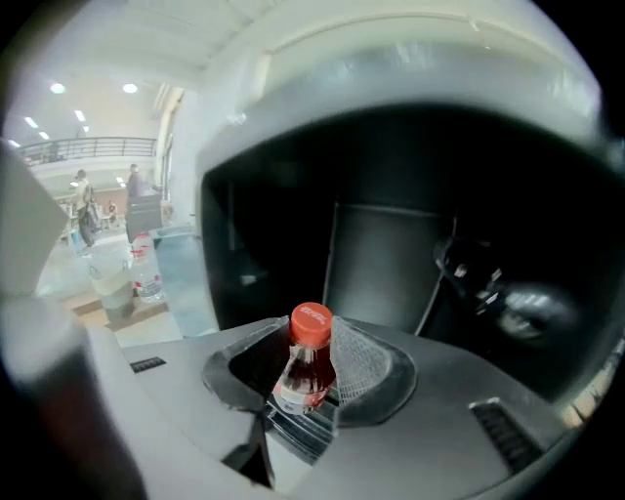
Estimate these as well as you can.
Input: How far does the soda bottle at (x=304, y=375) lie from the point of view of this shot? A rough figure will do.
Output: 4 in
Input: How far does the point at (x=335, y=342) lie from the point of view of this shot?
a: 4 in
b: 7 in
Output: a
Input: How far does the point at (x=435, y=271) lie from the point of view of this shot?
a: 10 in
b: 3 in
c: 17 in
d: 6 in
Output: a
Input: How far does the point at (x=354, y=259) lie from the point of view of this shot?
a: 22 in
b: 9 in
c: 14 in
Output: c
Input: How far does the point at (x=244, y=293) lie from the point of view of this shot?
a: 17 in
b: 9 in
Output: b
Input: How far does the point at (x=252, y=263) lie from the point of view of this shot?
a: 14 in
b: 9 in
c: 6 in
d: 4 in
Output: b
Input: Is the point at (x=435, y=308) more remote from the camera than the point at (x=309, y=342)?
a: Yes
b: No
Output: a
